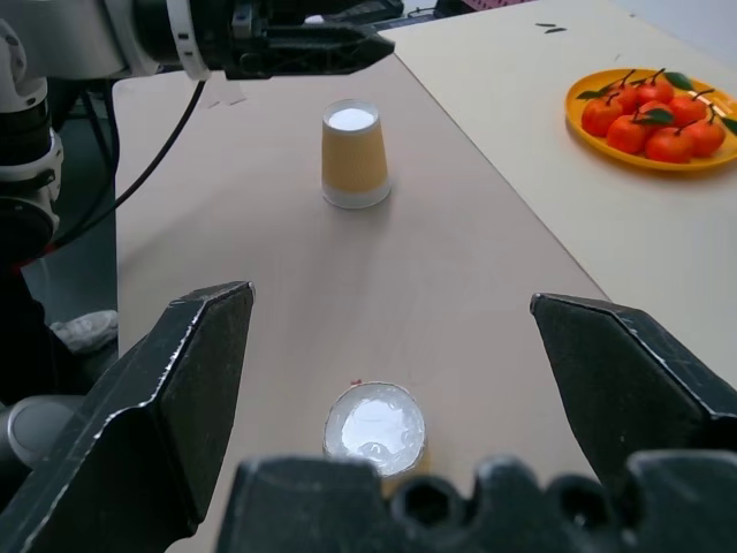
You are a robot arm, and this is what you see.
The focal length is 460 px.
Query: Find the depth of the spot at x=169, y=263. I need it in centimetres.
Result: around 40.7 cm
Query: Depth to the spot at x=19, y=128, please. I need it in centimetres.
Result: around 26.7 cm
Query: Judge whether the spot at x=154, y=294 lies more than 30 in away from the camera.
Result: nope
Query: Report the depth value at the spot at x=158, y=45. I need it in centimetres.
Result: around 25.2 cm
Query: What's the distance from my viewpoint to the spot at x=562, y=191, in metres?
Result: around 0.464 m
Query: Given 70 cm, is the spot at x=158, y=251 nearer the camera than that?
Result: yep
